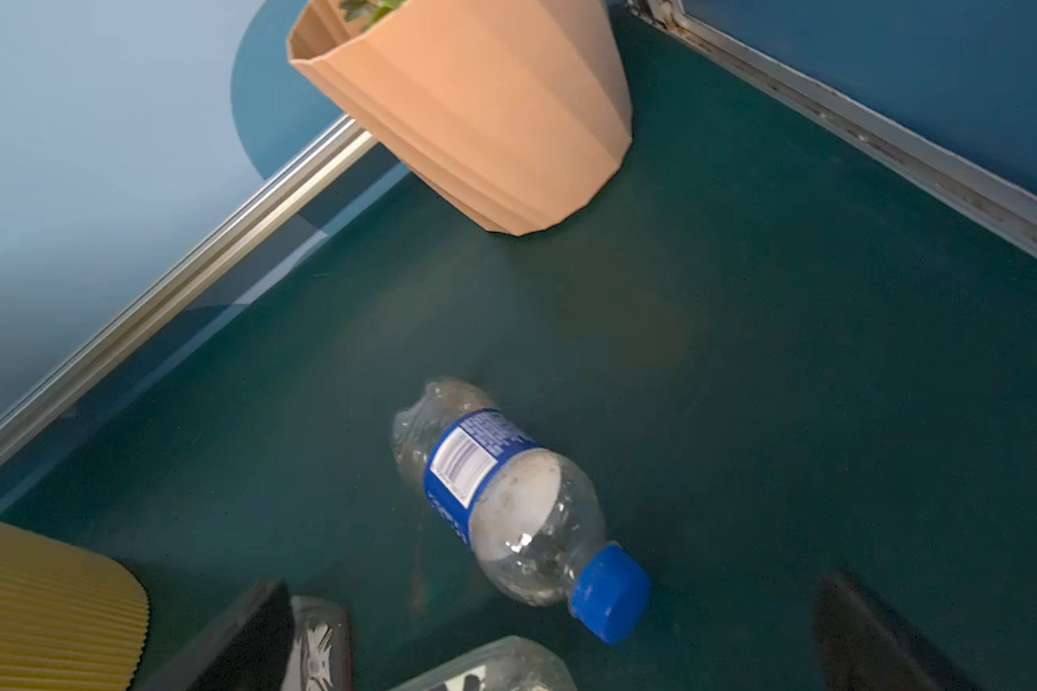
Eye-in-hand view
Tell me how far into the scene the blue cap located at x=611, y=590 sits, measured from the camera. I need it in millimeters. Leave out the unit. 209
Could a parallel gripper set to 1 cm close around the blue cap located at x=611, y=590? No
